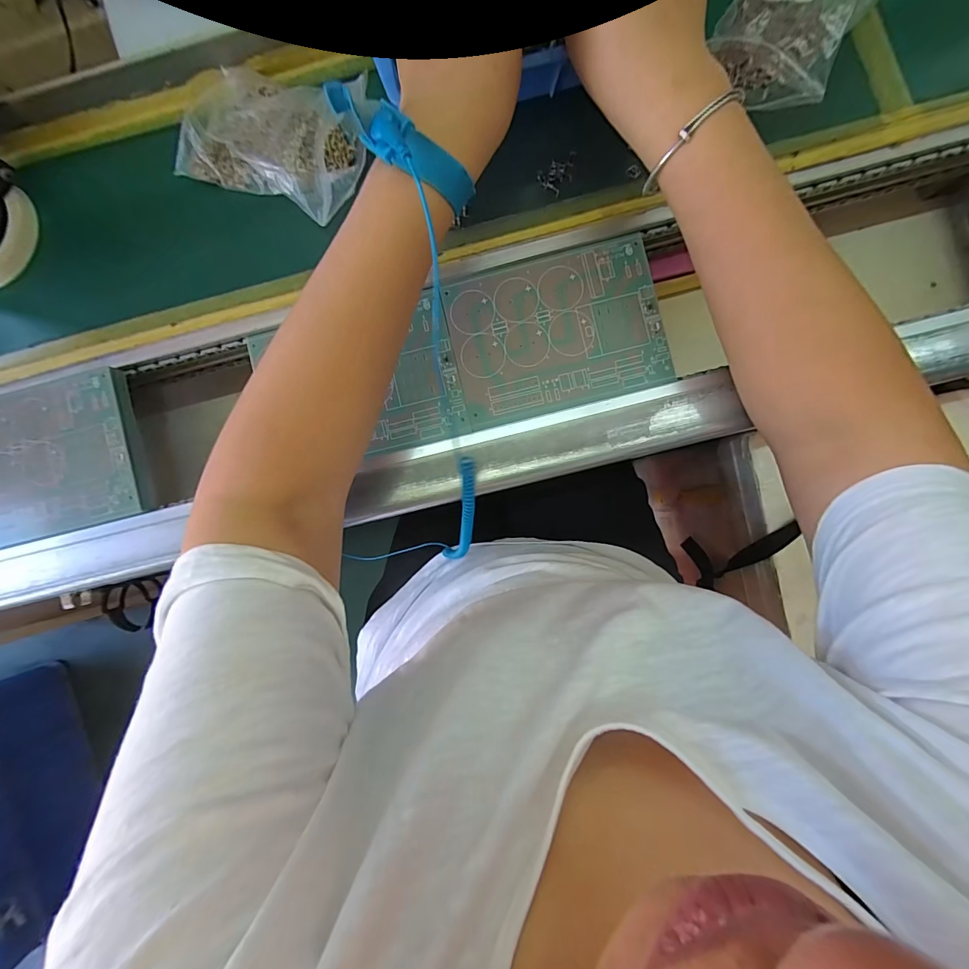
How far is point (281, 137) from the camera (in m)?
0.313
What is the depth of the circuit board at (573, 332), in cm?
33.5
